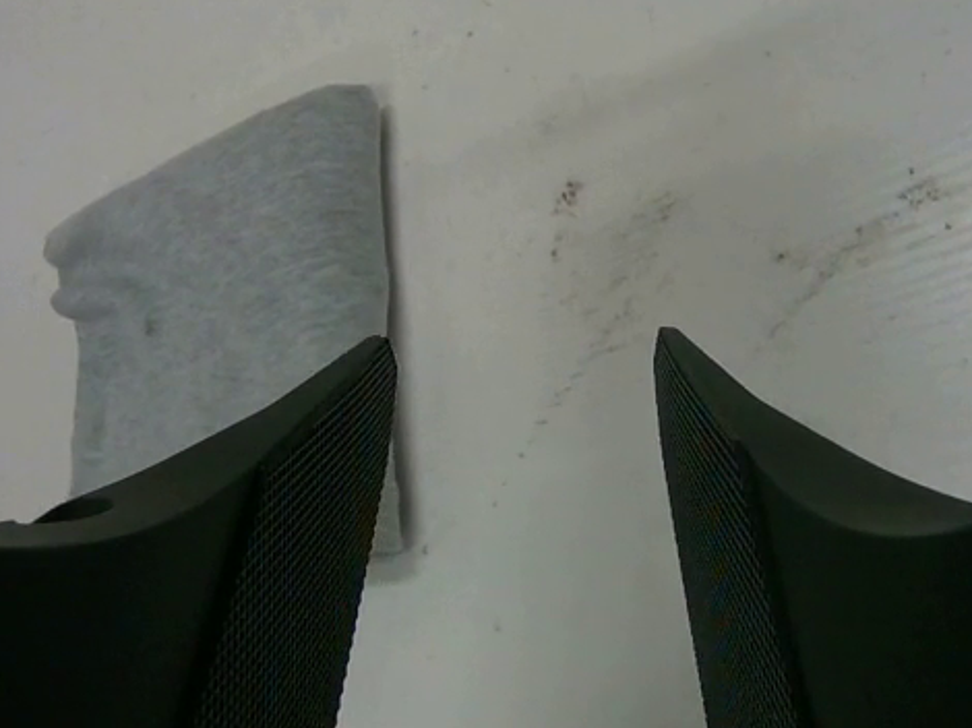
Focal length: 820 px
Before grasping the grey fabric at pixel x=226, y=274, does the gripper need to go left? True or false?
True

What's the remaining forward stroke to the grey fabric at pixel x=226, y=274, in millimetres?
About 97 mm

